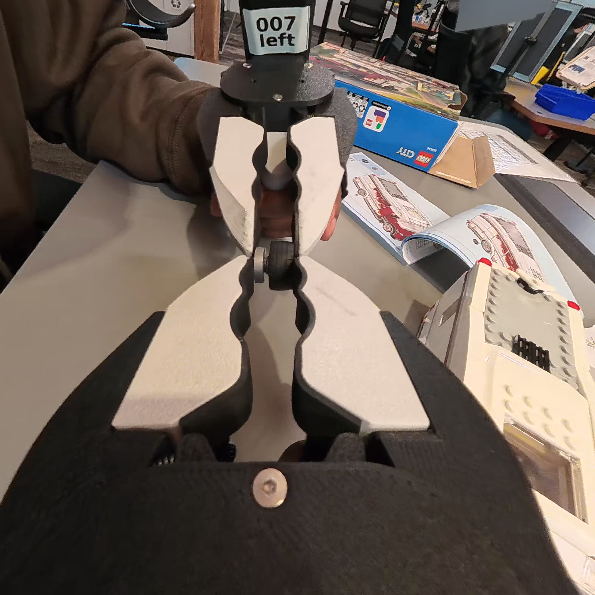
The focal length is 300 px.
What depth does the camera see the surface at x=91, y=160 at (cm)? Answer in a sentence.

The surface at x=91, y=160 sits 30.5 cm from the camera.

The surface at x=169, y=136 is how far from the surface at x=541, y=397 (cm)? Answer in a sentence.

Measured point to point, the surface at x=541, y=397 and the surface at x=169, y=136 are 31.8 cm apart.

What depth does the camera see the surface at x=430, y=62 at (cm)? Answer in a sentence.

From the lens, the surface at x=430, y=62 is about 268.7 cm away.

Tell me the distance between the camera and the surface at x=220, y=433. Report lengths in cm. Answer in a sentence.

From the viewpoint of this photo, the surface at x=220, y=433 is 7.3 cm away.

If I'm looking through this camera, how far away is the surface at x=22, y=171 (cm)? Answer in a sentence.

In this image, the depth of the surface at x=22, y=171 is roughly 23.9 cm.

